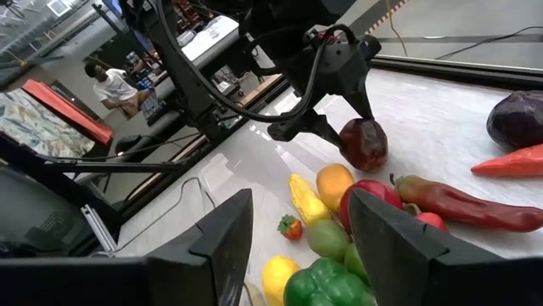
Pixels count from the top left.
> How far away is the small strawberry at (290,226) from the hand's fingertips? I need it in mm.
289 mm
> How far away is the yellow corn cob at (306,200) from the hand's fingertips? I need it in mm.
283 mm
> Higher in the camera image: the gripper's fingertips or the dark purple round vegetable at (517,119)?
the dark purple round vegetable at (517,119)
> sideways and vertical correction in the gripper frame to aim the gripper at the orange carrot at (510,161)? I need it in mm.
239 mm right, 52 mm down
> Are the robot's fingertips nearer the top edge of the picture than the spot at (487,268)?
yes
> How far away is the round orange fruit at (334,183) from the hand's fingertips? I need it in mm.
272 mm
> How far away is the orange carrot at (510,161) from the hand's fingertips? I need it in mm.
301 mm
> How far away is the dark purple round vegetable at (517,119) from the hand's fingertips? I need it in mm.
307 mm
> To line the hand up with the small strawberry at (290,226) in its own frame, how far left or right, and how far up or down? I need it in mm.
11 mm right, 171 mm down
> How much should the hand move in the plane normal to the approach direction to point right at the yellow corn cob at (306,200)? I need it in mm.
33 mm right, 137 mm down
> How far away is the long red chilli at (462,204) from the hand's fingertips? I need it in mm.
245 mm
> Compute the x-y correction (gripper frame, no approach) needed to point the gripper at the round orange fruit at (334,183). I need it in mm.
69 mm right, 108 mm down
